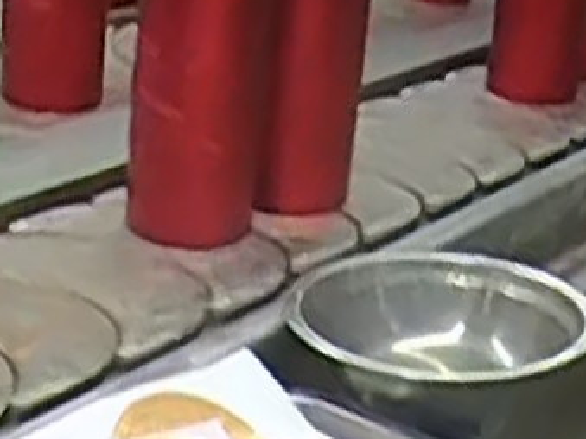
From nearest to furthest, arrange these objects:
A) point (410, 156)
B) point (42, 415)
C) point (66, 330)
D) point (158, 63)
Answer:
point (42, 415)
point (66, 330)
point (158, 63)
point (410, 156)

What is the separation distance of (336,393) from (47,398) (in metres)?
0.152

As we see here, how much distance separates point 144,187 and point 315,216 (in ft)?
0.399

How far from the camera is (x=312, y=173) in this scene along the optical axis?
0.954 meters

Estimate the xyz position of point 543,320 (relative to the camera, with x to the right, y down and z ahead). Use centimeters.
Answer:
(14.2, 5.8, 78.9)

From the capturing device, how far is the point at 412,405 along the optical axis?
2.331 ft

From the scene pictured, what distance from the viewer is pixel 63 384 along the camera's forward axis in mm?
709

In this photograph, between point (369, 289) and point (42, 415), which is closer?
point (42, 415)

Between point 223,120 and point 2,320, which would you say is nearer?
point 2,320

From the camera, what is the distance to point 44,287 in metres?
0.822

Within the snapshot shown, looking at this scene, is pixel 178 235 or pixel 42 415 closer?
pixel 42 415

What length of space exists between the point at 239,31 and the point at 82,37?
0.303 metres

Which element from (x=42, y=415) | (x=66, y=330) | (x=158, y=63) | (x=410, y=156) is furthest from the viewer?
(x=410, y=156)

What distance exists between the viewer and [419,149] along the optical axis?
1.123 m

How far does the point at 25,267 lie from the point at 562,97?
640 millimetres

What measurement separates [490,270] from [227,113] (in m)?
0.200

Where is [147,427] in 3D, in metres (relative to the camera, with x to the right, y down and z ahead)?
(-0.071, 0.101, 0.669)

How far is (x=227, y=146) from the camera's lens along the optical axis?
892 mm

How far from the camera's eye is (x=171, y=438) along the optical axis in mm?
668

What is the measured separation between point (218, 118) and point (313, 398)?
0.230 meters

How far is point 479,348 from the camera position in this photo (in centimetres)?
81.3

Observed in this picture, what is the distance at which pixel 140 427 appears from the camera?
26.29 inches

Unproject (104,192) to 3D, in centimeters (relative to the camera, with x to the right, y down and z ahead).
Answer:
(-13.5, -1.9, 99.3)
